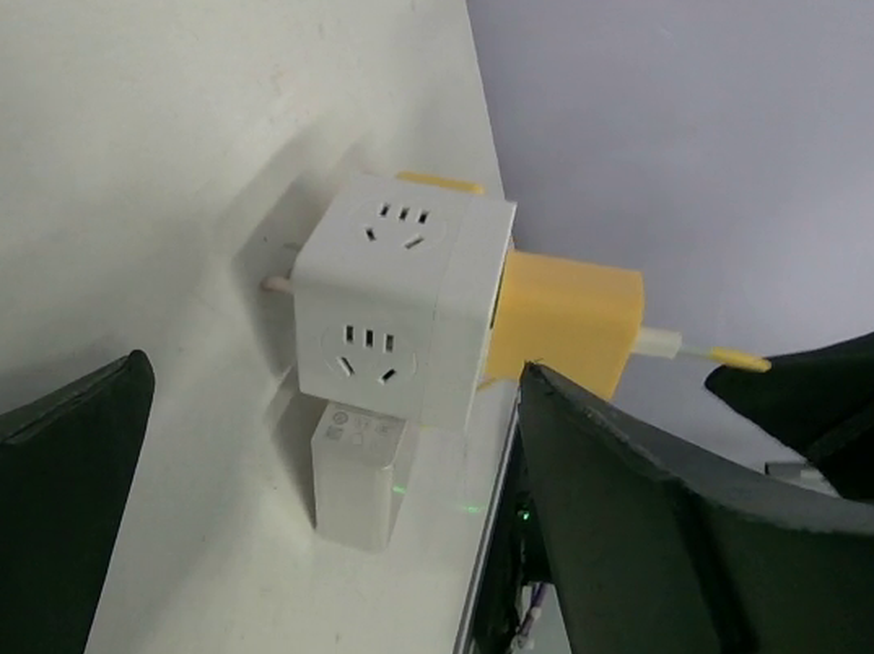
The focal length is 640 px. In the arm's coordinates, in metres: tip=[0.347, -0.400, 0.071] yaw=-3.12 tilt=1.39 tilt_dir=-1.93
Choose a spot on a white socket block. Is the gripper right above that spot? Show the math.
White socket block: at (399, 265)
Going straight down, the gripper lands at: (157, 385)
Error right in the picture ≈ 0.038 m
Error up in the picture ≈ 0.038 m
Picture right, in the arm's axes = (cos(yaw), sin(yaw)) = (cos(-3.12), sin(-3.12)) = (-1.000, -0.022)
Picture up, in the arm's axes = (-sin(yaw), cos(yaw)) = (0.022, -1.000)
Move = error right * picture right + error up * picture up = 0.038 * (-1.000, -0.022) + 0.038 * (0.022, -1.000) = (-0.037, -0.039) m
New position = tip + move = (0.347, -0.400) + (-0.037, -0.039) = (0.310, -0.439) m
Distance to move = sqrt((-0.037)^2 + (-0.039)^2) = 0.054 m
Lined up (within 0.02 m)? 0.054 >= 0.02, so no
